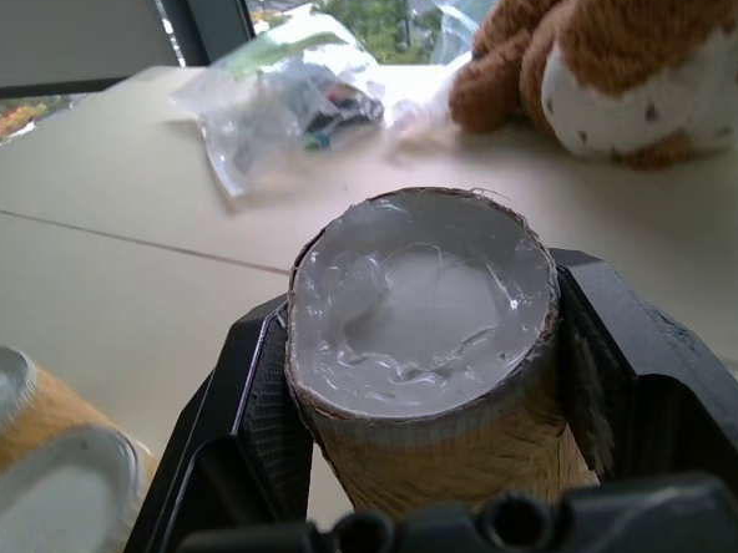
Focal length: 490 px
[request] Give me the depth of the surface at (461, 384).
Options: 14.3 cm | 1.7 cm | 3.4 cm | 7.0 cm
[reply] 7.0 cm
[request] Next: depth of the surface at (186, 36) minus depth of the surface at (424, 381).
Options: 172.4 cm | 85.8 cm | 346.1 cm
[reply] 85.8 cm
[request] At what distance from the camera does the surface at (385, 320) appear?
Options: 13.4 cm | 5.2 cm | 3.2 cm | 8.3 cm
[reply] 8.3 cm
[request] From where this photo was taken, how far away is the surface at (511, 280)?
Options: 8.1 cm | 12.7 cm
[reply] 8.1 cm
